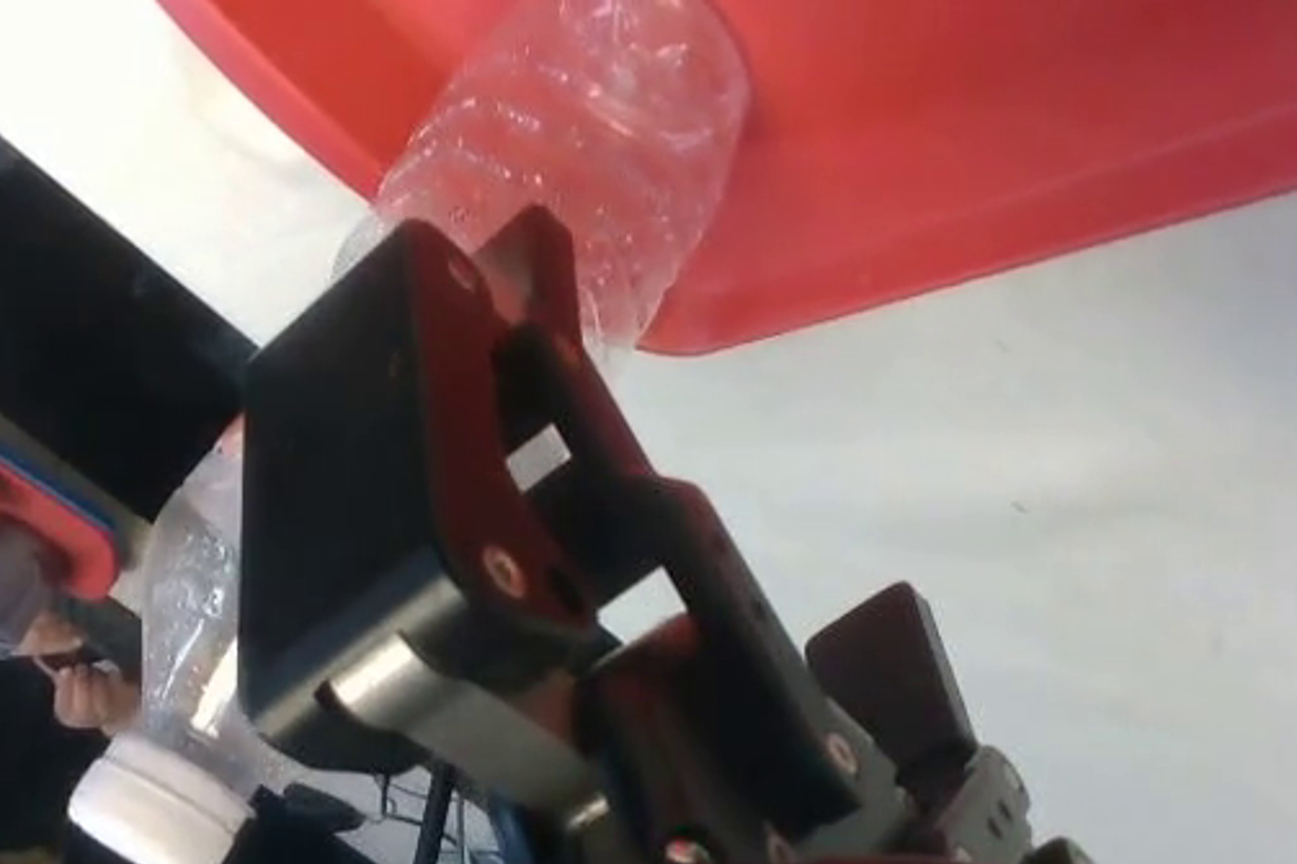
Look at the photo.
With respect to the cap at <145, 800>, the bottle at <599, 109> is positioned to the right in the frame.
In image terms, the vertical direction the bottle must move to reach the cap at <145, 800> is down.
